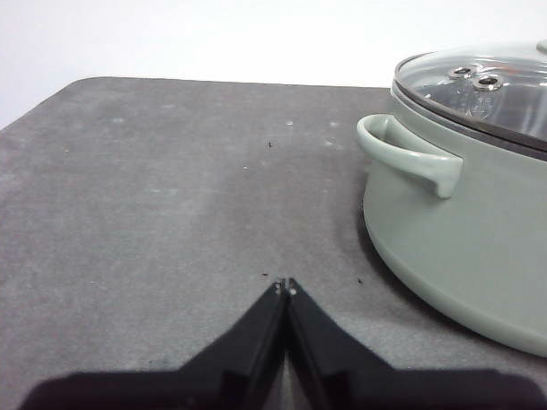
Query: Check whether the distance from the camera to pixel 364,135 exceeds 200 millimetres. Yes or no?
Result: Yes
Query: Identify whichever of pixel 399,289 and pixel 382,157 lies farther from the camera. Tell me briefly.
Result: I think pixel 399,289.
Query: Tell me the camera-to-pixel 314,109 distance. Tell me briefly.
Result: Its depth is about 642 millimetres.
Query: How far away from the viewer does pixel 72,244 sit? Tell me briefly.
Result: It's about 342 millimetres away.
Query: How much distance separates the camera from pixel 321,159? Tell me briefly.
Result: Maybe 491 millimetres.
